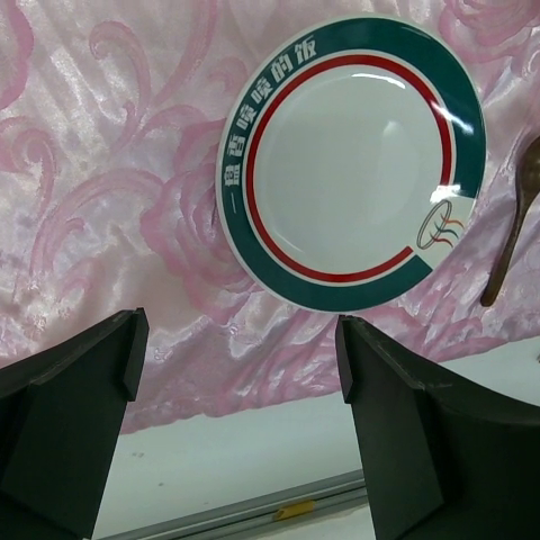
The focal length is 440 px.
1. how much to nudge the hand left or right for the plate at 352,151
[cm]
7.1 centimetres right
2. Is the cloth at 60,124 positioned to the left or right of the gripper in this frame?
left
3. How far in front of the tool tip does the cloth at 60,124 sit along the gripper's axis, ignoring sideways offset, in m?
approx. 0.145 metres
